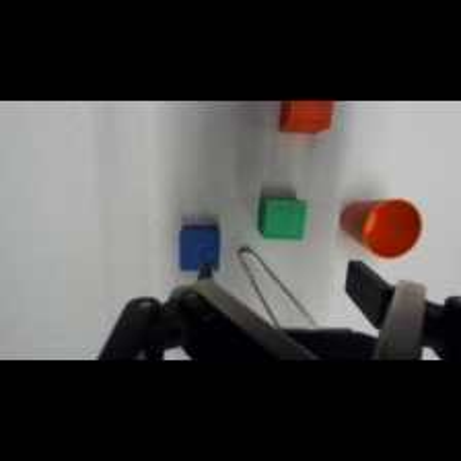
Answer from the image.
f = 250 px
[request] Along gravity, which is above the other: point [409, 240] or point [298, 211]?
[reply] point [409, 240]
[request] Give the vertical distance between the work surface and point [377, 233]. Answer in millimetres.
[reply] 24
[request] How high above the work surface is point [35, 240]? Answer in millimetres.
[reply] 0
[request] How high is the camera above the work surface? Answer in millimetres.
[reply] 380
